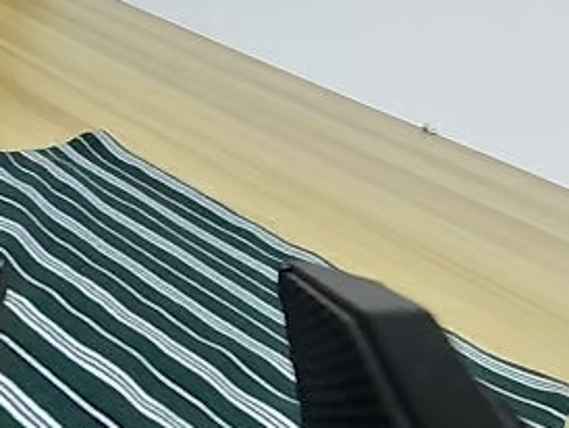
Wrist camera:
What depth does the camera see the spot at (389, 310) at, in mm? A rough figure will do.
79 mm.
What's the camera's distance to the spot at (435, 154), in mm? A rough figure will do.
663 mm.
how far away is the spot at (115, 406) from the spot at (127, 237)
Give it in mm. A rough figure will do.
115 mm.
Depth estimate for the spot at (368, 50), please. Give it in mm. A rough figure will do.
786 mm.
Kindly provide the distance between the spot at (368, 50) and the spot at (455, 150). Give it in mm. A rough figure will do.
168 mm.
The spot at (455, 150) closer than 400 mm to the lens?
No.
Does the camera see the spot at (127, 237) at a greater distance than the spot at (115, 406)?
Yes.
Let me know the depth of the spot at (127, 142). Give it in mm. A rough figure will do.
408 mm.
